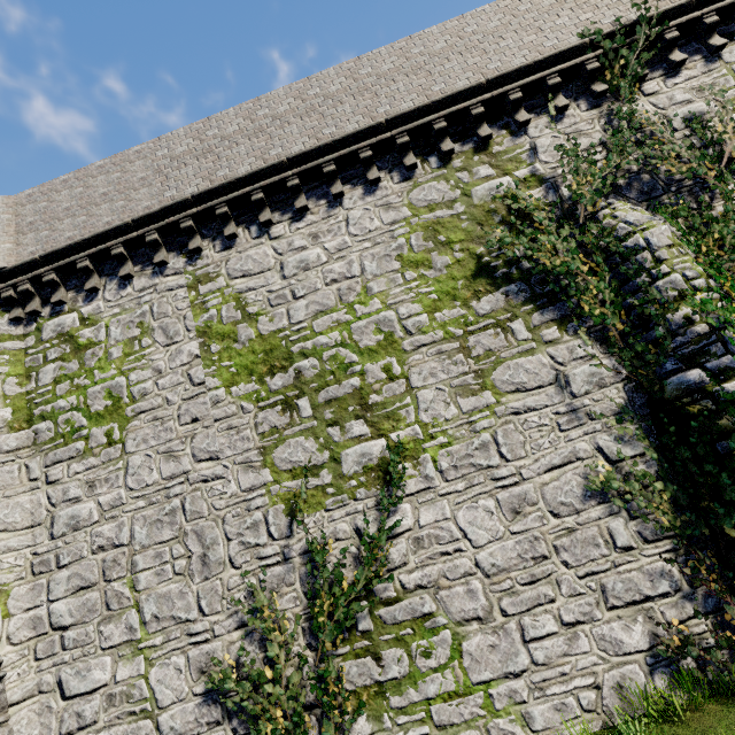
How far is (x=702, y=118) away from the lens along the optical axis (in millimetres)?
8703

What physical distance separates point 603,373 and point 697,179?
17.0 ft

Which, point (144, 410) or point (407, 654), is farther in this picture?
point (144, 410)

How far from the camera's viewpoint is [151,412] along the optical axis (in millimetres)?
8711

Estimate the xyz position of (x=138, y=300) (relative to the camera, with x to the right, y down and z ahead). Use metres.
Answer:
(-6.01, -1.76, 9.63)

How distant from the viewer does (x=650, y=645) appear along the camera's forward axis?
20.4 feet

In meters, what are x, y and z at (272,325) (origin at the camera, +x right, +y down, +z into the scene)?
(-2.29, -1.01, 8.87)

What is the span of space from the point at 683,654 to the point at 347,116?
13.1 meters

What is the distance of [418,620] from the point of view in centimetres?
681

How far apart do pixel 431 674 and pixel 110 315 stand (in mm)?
10875

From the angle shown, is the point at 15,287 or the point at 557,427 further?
the point at 15,287

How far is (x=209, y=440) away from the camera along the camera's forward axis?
8.32 metres

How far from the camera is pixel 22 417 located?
360 inches

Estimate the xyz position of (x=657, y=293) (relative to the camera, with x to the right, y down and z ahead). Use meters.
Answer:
(5.69, -1.45, 7.21)

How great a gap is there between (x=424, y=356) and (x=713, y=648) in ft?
22.2

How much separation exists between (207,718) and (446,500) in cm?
603

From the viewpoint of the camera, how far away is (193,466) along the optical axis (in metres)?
8.21

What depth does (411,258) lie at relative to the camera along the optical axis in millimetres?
8812

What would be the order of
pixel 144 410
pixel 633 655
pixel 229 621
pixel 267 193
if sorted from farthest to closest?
pixel 267 193, pixel 144 410, pixel 229 621, pixel 633 655

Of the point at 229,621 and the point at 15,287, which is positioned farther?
the point at 15,287

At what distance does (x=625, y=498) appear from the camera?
270 inches

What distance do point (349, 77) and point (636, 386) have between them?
10452 mm

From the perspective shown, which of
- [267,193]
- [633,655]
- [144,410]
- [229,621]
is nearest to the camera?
[633,655]
